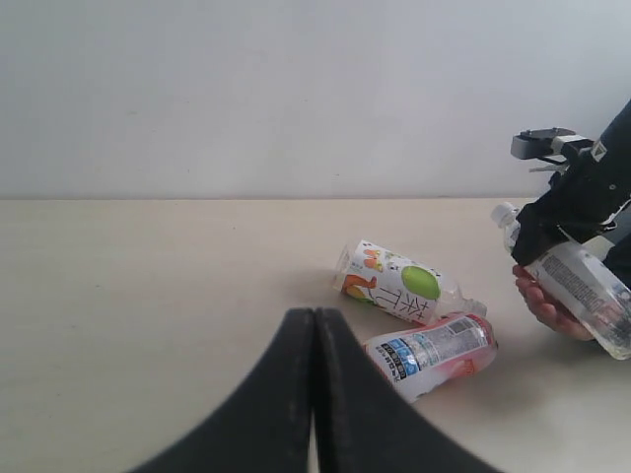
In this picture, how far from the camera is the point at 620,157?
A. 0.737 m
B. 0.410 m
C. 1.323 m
B
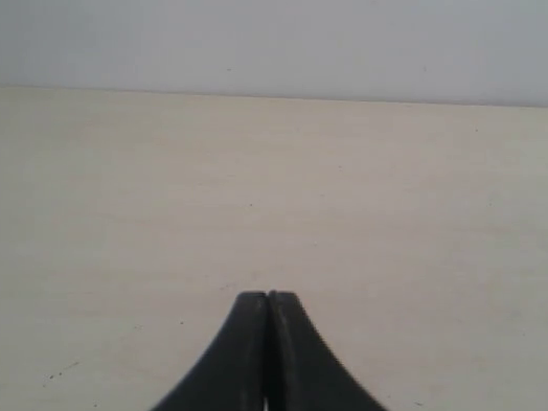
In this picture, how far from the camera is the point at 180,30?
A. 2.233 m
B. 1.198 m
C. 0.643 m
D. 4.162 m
C
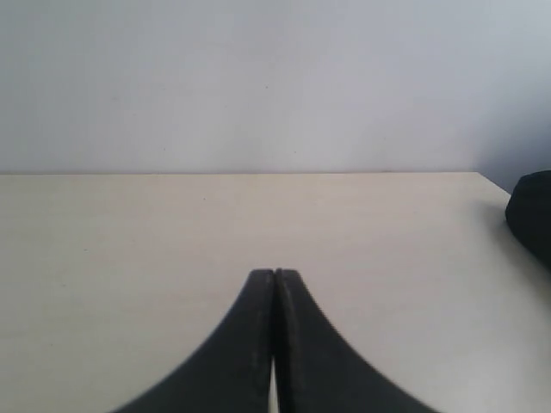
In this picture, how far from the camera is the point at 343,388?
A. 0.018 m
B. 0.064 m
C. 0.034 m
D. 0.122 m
B
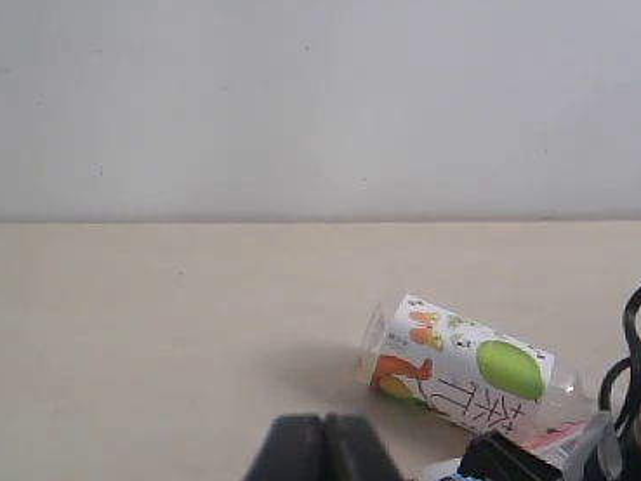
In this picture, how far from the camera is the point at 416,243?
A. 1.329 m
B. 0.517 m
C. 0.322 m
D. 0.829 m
D
